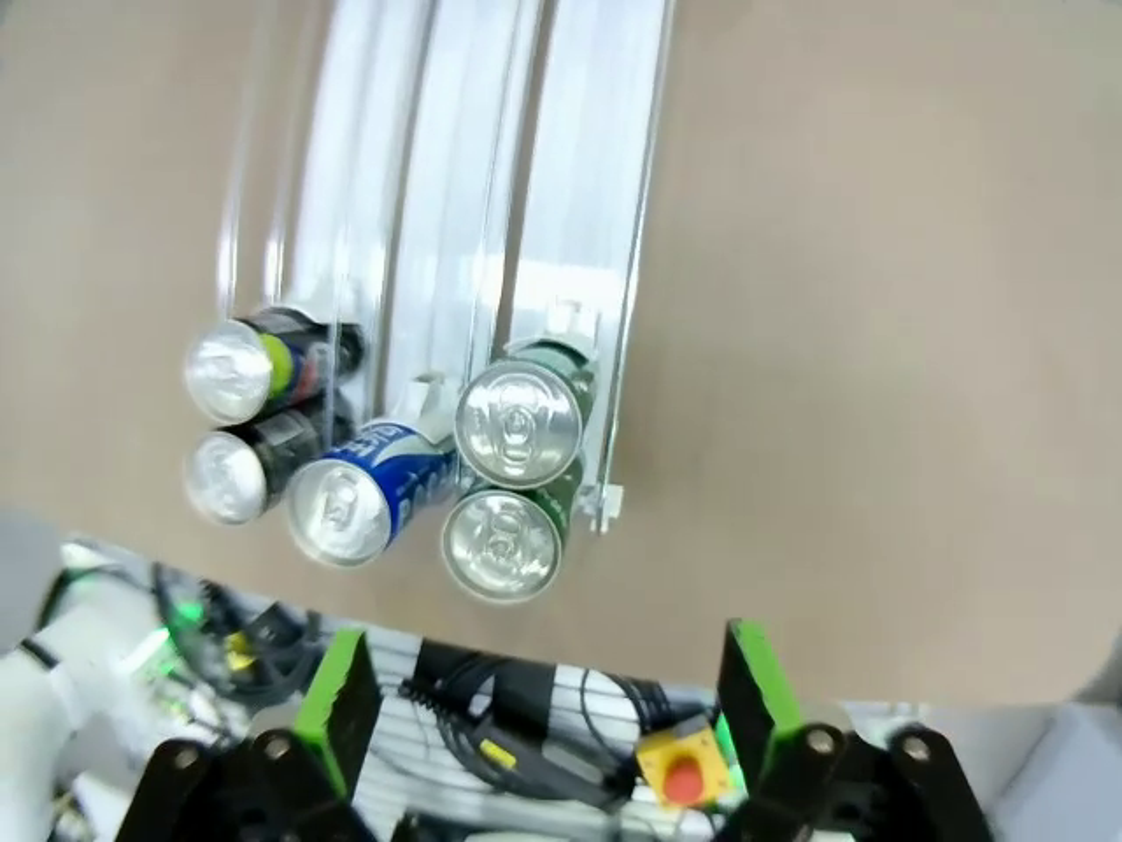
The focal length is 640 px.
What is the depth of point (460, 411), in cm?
25.3
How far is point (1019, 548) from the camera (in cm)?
37.6
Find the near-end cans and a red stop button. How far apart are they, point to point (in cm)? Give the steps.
Near-end cans: pixel (521, 423), depth ~ 25.0 cm
Red stop button: pixel (675, 765), depth ~ 53.4 cm
Difference in the image plane ~ 33.3 cm
Depth difference = 53.4 - 25.0 = 28.4 cm
Distance = sqrt(difference in the image plane**2 + depth difference**2) = sqrt(33.3**2 + 28.4**2) = 43.8 cm
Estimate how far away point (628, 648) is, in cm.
42.7
